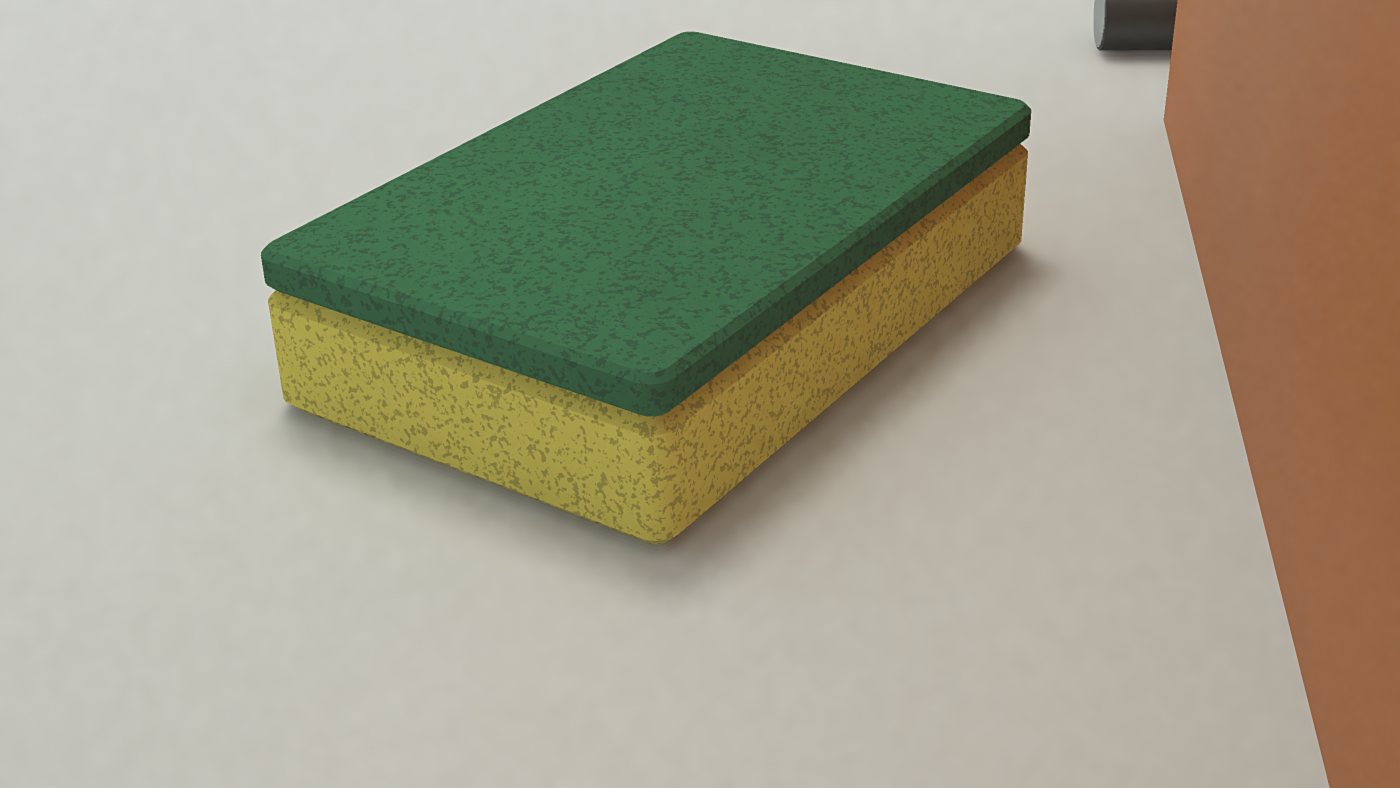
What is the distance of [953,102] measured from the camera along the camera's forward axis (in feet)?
0.926

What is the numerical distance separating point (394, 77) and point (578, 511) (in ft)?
0.548

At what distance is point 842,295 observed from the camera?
244 mm

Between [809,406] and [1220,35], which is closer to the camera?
[809,406]

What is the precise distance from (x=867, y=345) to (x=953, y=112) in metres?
0.046

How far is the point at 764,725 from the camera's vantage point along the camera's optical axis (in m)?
0.196

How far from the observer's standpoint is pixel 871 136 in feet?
0.889

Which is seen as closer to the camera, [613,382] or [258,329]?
[613,382]

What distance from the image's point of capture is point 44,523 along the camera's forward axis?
0.232 meters

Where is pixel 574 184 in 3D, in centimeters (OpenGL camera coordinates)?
(-1.8, 3.0, -25.8)

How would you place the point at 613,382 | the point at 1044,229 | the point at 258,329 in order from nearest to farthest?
the point at 613,382, the point at 258,329, the point at 1044,229

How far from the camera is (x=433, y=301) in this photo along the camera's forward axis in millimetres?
228

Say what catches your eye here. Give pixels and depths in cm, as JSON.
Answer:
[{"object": "sponge", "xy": [649, 273], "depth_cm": 23.3}]

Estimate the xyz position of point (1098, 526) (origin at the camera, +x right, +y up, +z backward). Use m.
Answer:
(0.050, -0.017, -0.227)

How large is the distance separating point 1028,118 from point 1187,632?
3.96 inches

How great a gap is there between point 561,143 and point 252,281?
0.188 ft

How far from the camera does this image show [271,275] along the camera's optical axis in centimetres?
24.2

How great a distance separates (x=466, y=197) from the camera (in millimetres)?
255
